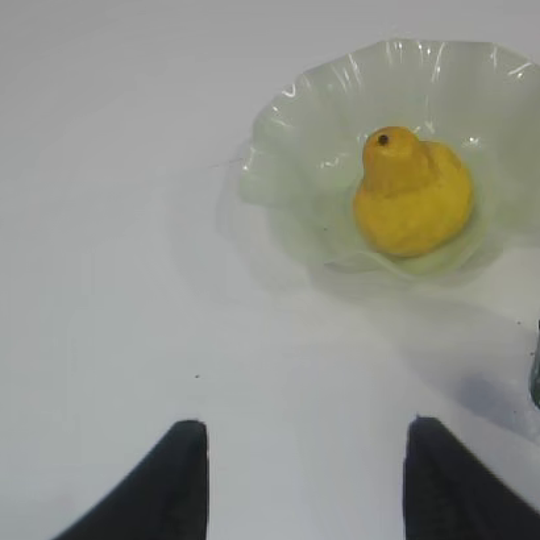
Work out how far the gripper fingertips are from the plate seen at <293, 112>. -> 14.9 inches.
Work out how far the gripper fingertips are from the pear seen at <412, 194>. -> 11.2 inches.
